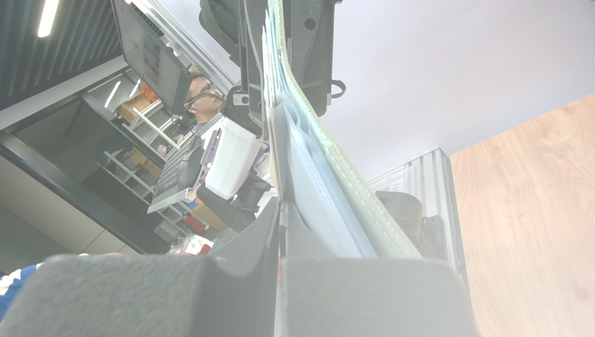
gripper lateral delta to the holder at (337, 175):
0.7 inches right.
